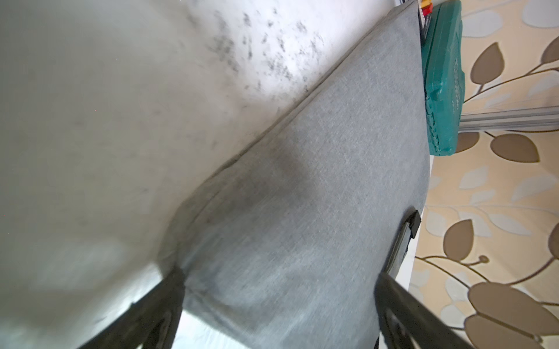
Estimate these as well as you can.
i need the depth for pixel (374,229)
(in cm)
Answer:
22.1 centimetres
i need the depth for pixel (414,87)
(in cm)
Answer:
29.7 centimetres
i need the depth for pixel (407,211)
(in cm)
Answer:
31.9 centimetres
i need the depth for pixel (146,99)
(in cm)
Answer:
9.7 centimetres
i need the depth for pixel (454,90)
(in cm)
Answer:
39.1 centimetres
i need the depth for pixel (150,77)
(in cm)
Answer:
9.8 centimetres
